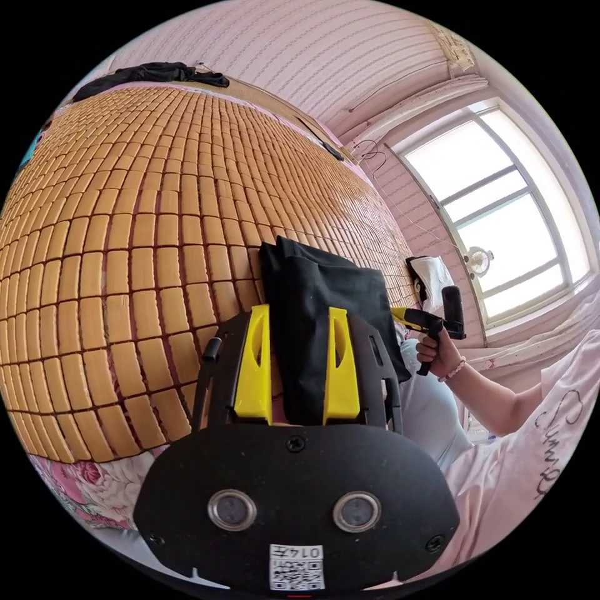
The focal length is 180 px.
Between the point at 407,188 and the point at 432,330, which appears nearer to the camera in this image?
the point at 432,330

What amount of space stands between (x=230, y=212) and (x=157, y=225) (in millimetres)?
97

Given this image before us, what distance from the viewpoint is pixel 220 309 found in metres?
0.16

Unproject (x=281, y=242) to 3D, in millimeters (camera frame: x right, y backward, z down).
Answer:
(-26, -208, -79)

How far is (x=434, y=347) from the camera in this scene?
0.28 m

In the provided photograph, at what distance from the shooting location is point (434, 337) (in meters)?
0.28

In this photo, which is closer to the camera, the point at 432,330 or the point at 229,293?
the point at 229,293

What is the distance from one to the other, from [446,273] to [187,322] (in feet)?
3.79

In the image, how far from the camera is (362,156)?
3.586 ft

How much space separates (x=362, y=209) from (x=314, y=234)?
474 millimetres

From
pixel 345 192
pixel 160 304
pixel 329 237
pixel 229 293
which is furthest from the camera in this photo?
pixel 345 192

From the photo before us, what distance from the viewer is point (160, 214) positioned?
13.5 cm

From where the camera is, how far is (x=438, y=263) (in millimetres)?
775

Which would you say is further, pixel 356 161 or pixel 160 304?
pixel 356 161

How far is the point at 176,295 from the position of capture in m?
0.13

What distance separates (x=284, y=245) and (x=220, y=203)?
0.11m

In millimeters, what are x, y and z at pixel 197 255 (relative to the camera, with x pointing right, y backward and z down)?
(-107, -154, -51)

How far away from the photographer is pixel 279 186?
12.20 inches

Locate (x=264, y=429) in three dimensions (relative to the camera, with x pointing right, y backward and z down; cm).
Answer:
(-1.3, -5.0, 4.1)

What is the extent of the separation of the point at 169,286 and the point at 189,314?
0.03 metres

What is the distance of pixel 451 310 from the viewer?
28.4cm

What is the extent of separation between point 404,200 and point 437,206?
35.8cm

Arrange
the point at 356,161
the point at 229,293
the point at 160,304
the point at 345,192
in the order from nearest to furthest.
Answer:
the point at 160,304, the point at 229,293, the point at 345,192, the point at 356,161
